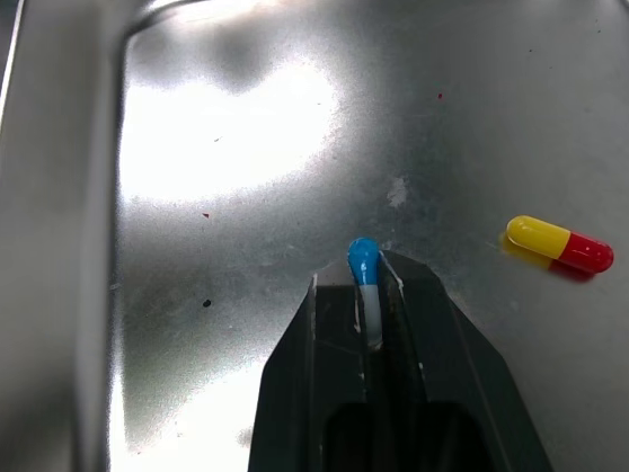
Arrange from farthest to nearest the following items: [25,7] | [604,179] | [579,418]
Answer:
[25,7], [604,179], [579,418]

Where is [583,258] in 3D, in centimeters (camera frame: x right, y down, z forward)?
(6.0, 0.5, 9.6)

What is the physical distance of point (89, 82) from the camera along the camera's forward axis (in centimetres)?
13.0

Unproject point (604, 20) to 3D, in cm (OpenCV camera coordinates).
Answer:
(8.5, -6.3, 12.6)

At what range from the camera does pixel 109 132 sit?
12.6 cm

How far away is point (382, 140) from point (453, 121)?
2.0cm

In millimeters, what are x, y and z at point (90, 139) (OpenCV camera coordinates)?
(-62, -27, 122)

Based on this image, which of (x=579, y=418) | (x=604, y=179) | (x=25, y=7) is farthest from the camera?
(x=25, y=7)

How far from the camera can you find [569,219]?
0.336ft

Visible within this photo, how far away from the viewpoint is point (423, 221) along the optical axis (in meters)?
0.106

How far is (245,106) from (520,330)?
0.093 m

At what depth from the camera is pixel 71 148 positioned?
11.8 cm

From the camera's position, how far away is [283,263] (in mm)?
106

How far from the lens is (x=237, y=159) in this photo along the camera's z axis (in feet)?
0.394

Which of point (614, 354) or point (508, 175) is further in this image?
point (508, 175)

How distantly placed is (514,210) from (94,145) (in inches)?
4.39

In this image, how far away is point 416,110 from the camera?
0.395ft

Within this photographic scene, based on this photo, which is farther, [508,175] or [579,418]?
[508,175]

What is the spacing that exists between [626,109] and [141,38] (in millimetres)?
145

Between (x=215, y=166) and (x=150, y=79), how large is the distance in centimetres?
4.1

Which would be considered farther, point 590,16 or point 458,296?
point 590,16

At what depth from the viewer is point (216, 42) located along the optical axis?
14.0cm

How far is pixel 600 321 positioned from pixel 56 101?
14.6 centimetres
